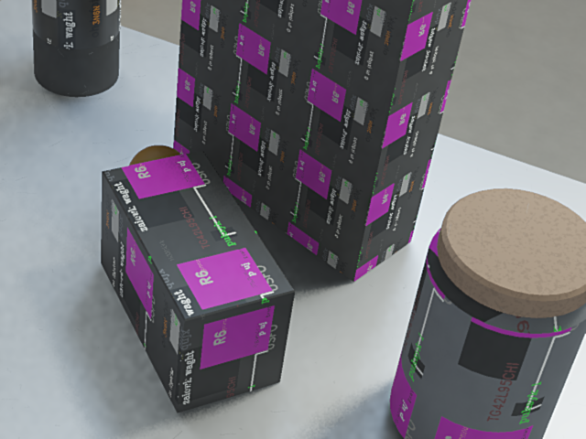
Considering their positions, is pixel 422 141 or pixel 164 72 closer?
pixel 422 141

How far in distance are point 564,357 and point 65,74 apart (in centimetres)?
41.3

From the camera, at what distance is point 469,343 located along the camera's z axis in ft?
1.843

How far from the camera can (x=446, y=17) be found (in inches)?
24.79

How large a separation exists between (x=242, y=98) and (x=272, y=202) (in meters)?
0.070

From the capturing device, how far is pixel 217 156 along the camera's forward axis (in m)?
0.765

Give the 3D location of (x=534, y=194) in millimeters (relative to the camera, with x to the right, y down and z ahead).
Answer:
(120, -13, 593)

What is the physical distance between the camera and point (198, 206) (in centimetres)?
65.0

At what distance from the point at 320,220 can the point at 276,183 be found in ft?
0.125

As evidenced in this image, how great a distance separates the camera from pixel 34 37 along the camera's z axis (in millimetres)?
818

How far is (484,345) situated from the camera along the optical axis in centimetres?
55.8

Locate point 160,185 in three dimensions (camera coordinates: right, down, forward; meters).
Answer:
(-0.073, -0.019, 0.660)

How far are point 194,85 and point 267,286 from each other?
7.44 inches

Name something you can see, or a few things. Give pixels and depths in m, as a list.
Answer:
- box [194, 279]: 0.608 m

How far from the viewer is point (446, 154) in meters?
0.831

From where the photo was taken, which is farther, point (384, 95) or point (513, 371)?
point (384, 95)

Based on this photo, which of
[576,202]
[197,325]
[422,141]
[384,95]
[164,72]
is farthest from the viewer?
[164,72]

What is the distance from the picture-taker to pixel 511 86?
8.493 ft
